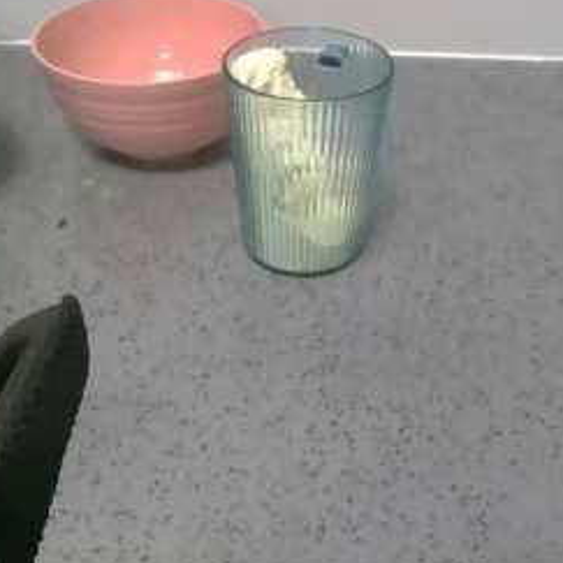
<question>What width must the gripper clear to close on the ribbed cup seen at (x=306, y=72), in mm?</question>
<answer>72</answer>
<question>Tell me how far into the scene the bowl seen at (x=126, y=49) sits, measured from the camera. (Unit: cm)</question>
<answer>52.9</answer>
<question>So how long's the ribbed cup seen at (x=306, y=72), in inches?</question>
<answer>5.1</answer>
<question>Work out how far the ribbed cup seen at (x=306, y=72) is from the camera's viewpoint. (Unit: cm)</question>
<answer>40.9</answer>
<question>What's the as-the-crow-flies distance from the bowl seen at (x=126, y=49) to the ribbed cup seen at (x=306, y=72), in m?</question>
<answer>0.186</answer>
